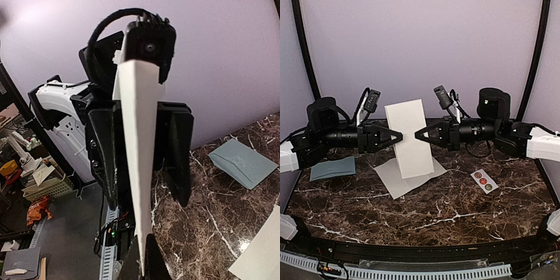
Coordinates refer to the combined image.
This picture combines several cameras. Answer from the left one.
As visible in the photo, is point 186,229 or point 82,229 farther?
point 82,229

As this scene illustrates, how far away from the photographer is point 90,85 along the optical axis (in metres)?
0.263

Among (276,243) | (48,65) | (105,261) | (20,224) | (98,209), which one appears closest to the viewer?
(276,243)

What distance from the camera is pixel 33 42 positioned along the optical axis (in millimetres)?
556

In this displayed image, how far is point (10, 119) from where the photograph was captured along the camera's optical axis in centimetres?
80.2

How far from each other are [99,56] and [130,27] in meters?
0.098

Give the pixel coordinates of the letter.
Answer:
(137, 152)

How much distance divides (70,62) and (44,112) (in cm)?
23.5

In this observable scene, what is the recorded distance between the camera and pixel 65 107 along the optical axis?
36.2 centimetres

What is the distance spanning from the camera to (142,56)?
140 mm

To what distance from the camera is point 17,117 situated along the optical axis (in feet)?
2.691

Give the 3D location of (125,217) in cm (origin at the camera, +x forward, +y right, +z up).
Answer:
(56.4, -4.5, -23.1)

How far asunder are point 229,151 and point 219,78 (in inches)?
9.80

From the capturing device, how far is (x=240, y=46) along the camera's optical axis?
57.3 cm

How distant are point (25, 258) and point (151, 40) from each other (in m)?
0.761

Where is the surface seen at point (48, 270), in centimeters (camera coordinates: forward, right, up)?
(49.8, -29.3, -41.6)

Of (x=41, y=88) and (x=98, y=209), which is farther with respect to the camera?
(x=98, y=209)

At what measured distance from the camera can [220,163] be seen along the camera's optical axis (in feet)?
1.897
